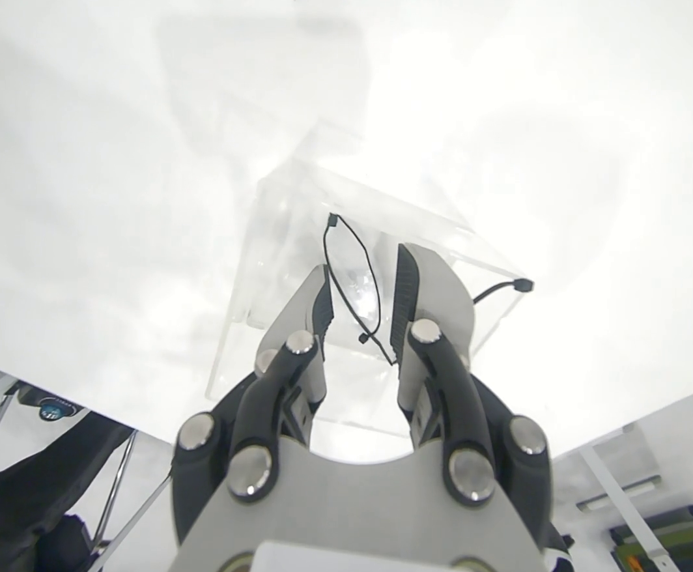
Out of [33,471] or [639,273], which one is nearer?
[639,273]

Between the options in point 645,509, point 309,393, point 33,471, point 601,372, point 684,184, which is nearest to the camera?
point 309,393

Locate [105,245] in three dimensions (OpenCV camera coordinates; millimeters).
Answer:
(-106, -19, 135)

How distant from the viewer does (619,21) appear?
0.090m

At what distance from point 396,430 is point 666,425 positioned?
198.1cm

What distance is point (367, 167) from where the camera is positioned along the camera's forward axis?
11.7 cm

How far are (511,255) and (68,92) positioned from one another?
19.1 centimetres

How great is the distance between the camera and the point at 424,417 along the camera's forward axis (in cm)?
7.7

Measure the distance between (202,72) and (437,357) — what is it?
0.122m

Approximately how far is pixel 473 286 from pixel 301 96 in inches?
4.69

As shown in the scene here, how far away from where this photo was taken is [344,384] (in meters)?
0.188

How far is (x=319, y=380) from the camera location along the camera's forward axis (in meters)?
0.089

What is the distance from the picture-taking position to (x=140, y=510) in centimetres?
117.2

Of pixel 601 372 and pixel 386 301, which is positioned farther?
pixel 601 372

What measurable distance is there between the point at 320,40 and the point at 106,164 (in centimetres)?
9.5

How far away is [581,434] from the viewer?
0.736 feet

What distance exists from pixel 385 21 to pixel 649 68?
102 mm

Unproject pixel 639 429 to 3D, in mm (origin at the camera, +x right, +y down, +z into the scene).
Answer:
(1422, 686, 1372)

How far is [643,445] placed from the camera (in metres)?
1.438

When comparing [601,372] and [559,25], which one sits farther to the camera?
[601,372]

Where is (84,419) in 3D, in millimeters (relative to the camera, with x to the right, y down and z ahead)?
(-655, 331, 800)

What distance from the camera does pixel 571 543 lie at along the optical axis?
2.052 meters

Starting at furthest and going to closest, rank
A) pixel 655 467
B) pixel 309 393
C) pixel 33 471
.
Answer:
pixel 655 467 → pixel 33 471 → pixel 309 393
